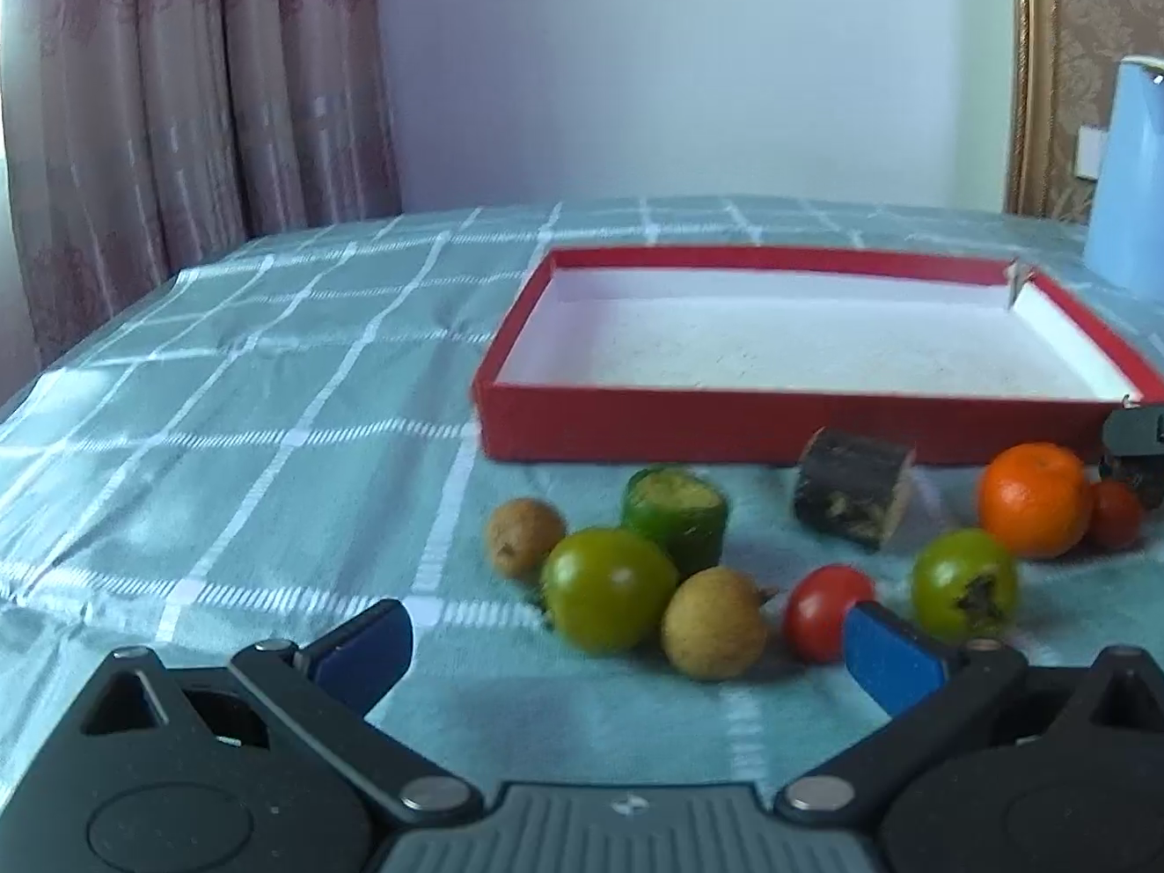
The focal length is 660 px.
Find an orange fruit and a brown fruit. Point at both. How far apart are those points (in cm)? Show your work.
Orange fruit: at (1035, 490), depth ~ 19.1 cm
Brown fruit: at (523, 530), depth ~ 19.2 cm
Offset in the image plane ~ 16.9 cm
Depth offset = 19.2 - 19.1 = 0.1 cm
Straight-line distance = sqrt(offset in the image plane**2 + depth offset**2) = sqrt(16.9**2 + 0.1**2) = 16.9 cm
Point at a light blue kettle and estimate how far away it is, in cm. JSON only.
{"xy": [1158, 204], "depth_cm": 42.6}
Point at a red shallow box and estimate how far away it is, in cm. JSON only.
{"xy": [625, 355], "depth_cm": 33.6}
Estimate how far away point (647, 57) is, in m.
1.07
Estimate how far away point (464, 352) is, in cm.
35.1
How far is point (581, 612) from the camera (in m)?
0.17
